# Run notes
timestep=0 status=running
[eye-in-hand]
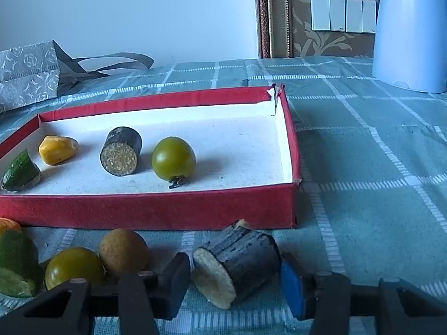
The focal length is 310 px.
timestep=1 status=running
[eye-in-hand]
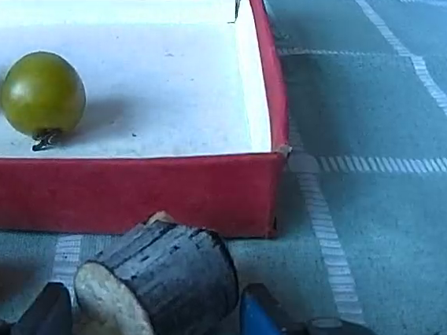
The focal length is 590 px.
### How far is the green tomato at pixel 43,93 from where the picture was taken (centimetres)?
22.9 cm.

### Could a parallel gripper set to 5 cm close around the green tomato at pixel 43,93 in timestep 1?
Yes.

